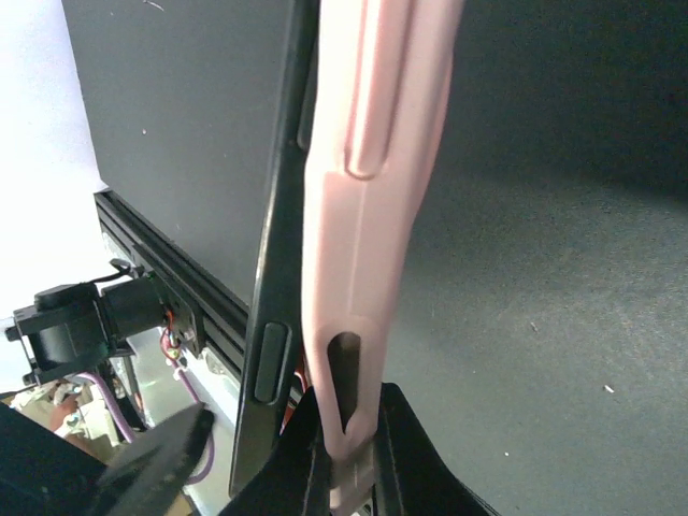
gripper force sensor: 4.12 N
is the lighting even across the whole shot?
no, the upper left is blown out to white while other parts are in shadow.

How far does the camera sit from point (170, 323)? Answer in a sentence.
In camera coordinates, point (170, 323) has a depth of 49.1cm.

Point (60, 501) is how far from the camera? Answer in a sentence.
Seen from the camera, point (60, 501) lies at a depth of 12.9cm.

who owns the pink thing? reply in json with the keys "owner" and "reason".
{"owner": null, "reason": "can't tell who owns it from a photo"}

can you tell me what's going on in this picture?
a close-up from a robot's gripper camera shows a long pink item with a cutout in it by the dark gripper fingers, next to a slim black item, with a dark surface behind and some wires and equipment off to the left.

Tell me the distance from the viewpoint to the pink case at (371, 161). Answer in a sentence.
The camera is separated from the pink case at (371, 161) by 4.4cm.

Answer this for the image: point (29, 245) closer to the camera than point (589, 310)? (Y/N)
N

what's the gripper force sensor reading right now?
the gripper force sensor reads 4.12 N.

